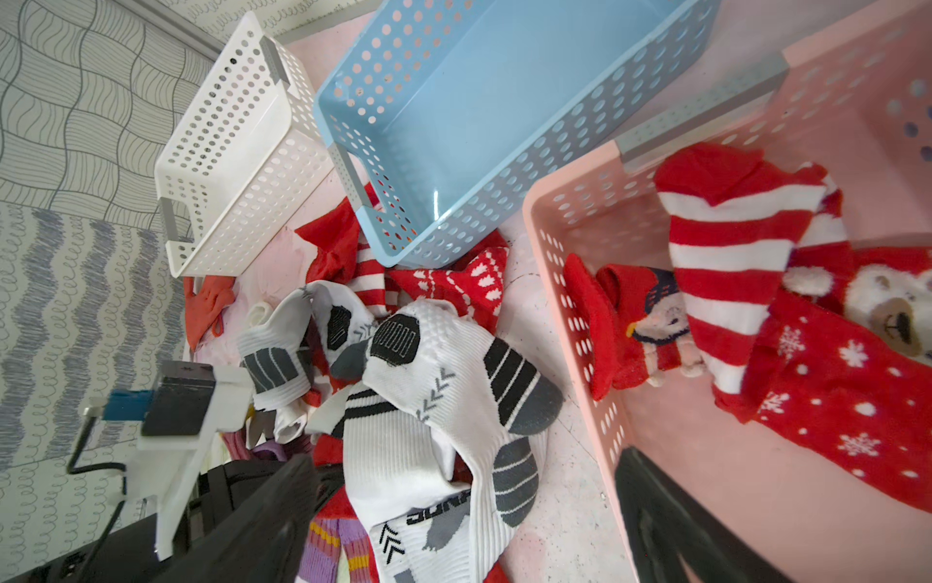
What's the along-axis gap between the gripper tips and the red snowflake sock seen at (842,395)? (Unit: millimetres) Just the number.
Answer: 70
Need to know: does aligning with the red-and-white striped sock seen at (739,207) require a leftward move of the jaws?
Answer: no
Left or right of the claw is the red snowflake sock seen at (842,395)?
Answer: right
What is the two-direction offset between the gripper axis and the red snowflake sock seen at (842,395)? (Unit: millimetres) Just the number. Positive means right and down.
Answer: 203, 39
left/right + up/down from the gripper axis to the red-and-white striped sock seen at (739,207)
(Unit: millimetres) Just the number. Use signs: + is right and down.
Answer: 145, -45
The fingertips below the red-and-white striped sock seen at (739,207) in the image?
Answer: yes
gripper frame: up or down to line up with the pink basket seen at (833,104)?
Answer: up
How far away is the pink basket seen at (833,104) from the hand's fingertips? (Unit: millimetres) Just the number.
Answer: 285
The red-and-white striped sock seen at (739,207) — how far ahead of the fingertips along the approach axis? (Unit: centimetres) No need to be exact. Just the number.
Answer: 11
